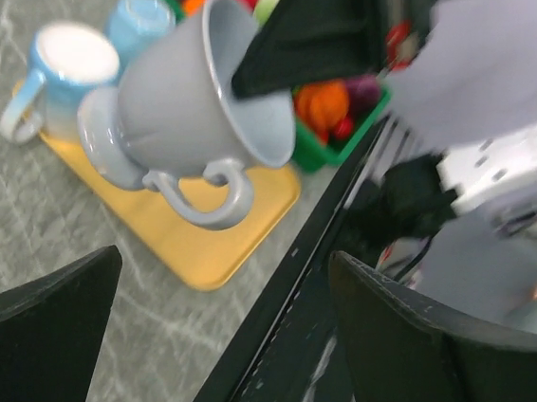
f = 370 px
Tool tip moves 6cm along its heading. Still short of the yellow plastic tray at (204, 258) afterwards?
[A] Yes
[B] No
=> A
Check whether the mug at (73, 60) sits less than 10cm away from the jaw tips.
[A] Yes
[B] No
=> B
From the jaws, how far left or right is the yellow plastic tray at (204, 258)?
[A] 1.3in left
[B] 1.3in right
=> A
